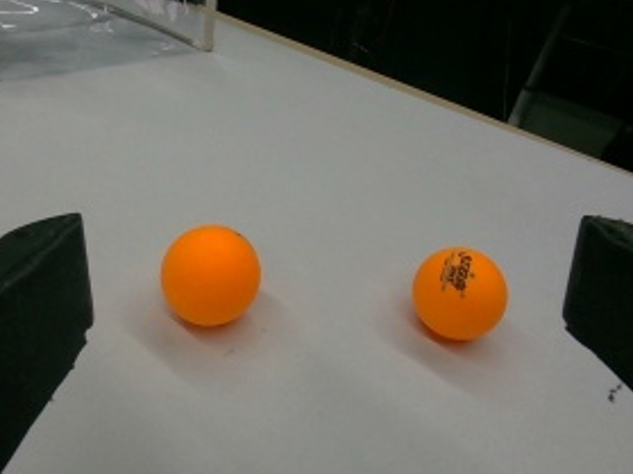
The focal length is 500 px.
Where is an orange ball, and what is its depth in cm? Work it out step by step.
Pixel: (209, 275)
Opposite edges: (211, 225), (211, 325)
Size in pixels = 325 - 225 = 100 px
True size ≈ 3.9 cm
Distance = focal length · true size / size in pixels = 500 · 3.9 / 100 = 19.5 cm
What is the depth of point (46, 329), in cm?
7.2
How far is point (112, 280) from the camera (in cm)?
21.9
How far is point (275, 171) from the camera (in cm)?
32.7
